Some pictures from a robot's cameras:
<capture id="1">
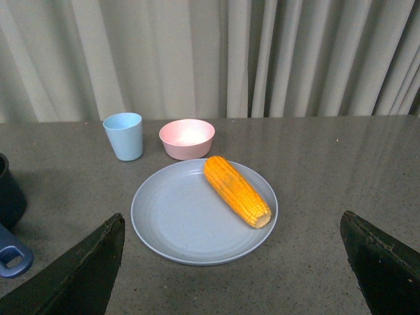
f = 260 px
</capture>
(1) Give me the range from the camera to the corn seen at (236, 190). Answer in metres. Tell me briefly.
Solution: It's 0.41 metres away.
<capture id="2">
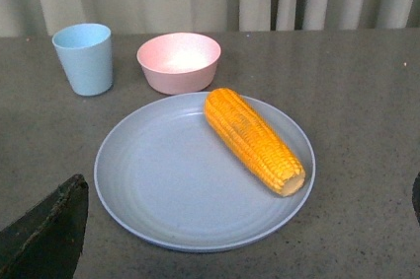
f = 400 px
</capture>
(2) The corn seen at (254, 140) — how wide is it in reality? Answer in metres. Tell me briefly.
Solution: About 0.05 metres, judging by the image.
